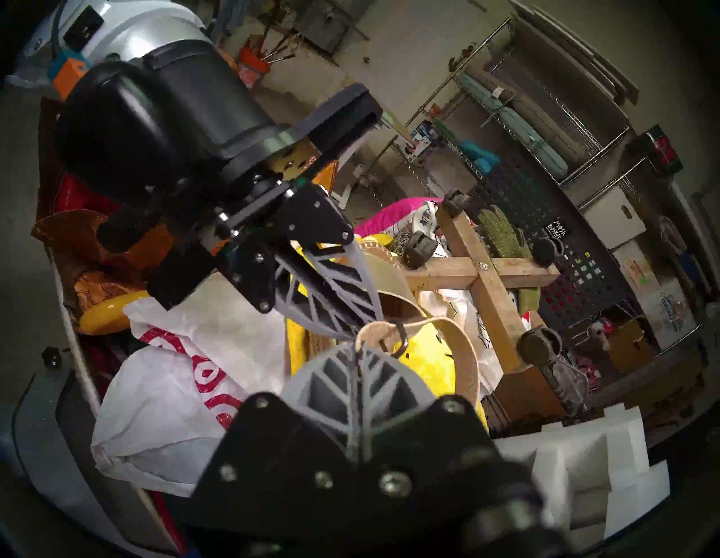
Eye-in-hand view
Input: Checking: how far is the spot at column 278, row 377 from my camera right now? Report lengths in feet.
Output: 0.7
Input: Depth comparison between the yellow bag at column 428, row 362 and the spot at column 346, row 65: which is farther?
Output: spot at column 346, row 65
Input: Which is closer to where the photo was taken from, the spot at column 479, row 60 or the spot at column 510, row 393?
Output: spot at column 510, row 393
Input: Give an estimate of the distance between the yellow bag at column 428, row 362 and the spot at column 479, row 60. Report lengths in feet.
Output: 9.1
